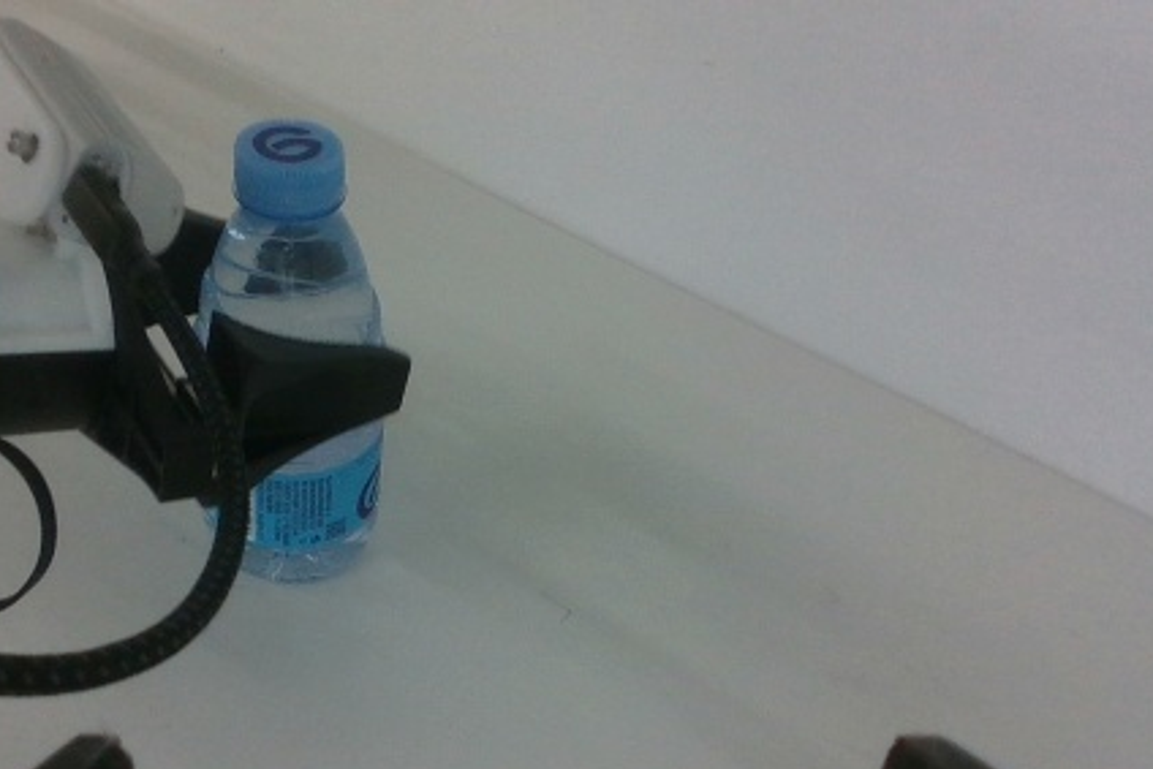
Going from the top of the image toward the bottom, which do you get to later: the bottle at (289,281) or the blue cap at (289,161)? the bottle
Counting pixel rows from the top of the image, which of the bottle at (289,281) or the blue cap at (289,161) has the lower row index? the blue cap
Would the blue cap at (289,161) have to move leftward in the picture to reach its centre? no
